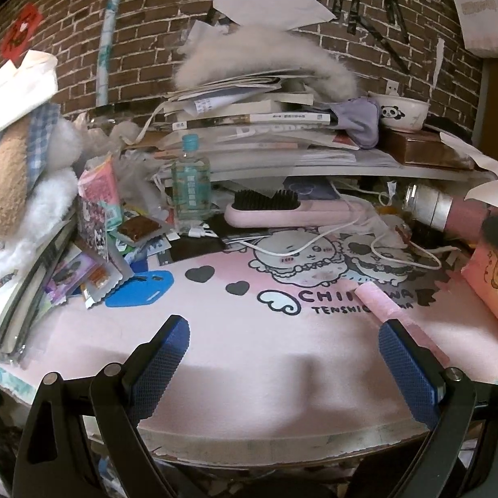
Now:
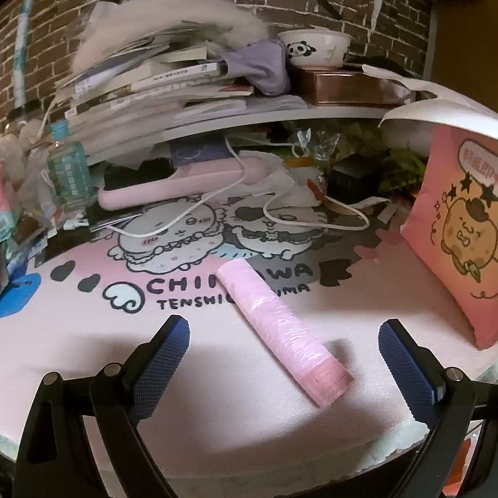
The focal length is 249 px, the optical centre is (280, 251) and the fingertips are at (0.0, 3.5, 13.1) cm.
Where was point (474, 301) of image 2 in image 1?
out of view
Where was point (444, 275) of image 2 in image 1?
[491, 303]
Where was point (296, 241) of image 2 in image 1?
[397, 273]
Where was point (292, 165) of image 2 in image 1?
[381, 212]
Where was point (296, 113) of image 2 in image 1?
[392, 171]
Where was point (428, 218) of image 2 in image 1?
[483, 263]
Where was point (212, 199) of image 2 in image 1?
[330, 233]
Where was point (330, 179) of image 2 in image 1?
[414, 228]
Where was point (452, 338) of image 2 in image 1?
[497, 346]
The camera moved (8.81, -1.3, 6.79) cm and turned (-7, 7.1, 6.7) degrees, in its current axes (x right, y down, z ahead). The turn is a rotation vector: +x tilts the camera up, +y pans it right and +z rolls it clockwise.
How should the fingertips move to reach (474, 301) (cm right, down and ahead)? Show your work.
In image 1: out of view, so can't triangulate
Estimated depth ≈ 13.7 cm
Right of the camera ≈ 14.1 cm
Down from the camera ≈ 3.6 cm
From the fingertips = (right, down, depth) - fingertips = (14.1, 3.6, 13.7) - (0.0, 3.5, 13.1) = (14.1, 0.1, 0.6) cm
Is that point where the fingertips would close? no
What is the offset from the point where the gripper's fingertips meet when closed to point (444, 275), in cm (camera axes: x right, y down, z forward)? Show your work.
In image 1: (491, 303)
Lens distortion: too large to triangulate
Estimated depth ≈ 16.9 cm
Right of the camera ≈ 13.2 cm
Down from the camera ≈ 2.0 cm
From the fingertips = (right, down, depth) - fingertips = (13.2, 2.0, 16.9) - (0.0, 3.5, 13.1) = (13.2, -1.5, 3.8) cm
Is that point where the fingertips would close? no
